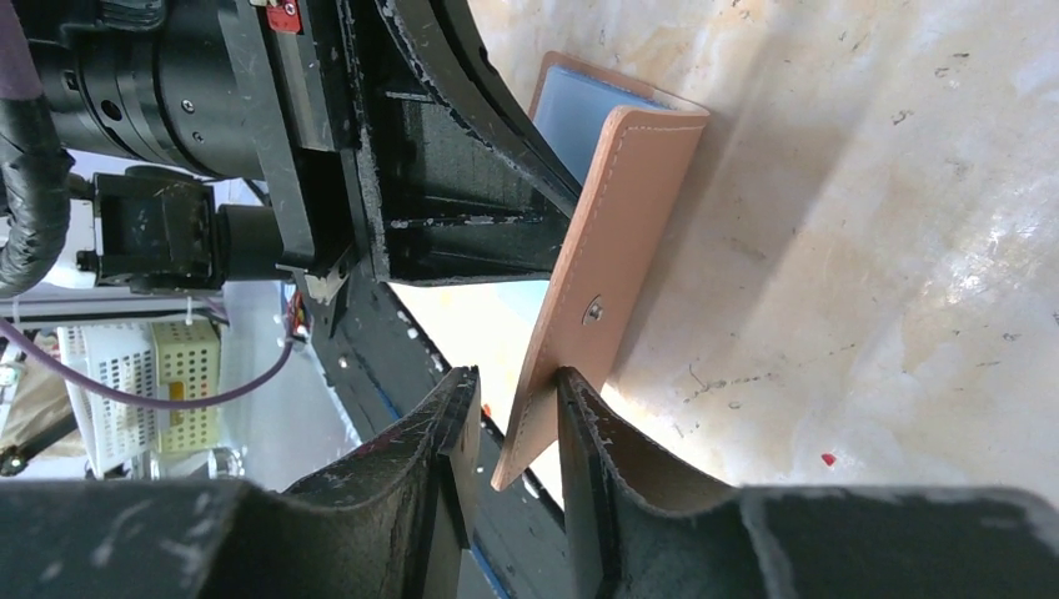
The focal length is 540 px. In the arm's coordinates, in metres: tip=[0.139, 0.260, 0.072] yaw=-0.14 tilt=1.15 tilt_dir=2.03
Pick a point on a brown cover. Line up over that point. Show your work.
Brown cover: pixel (648, 137)
Going straight down, the gripper lands at: (658, 360)
Error right in the image ≈ 0.033 m
Error up in the image ≈ 0.062 m
Image right, in the arm's axes = (cos(yaw), sin(yaw)) = (cos(-0.14), sin(-0.14)) = (0.990, -0.140)
Image up, in the arm's axes = (-sin(yaw), cos(yaw)) = (0.140, 0.990)
Move = error right × image right + error up × image up = 0.033 × (0.990, -0.140) + 0.062 × (0.140, 0.990) = (0.041, 0.057) m
Goal = tip + move = (0.139, 0.260) + (0.041, 0.057) = (0.180, 0.317) m
Distance to move = √(0.041² + 0.057²) = 0.070 m
Already lined up (within 0.02 m)? 0.070 ≥ 0.02, so no
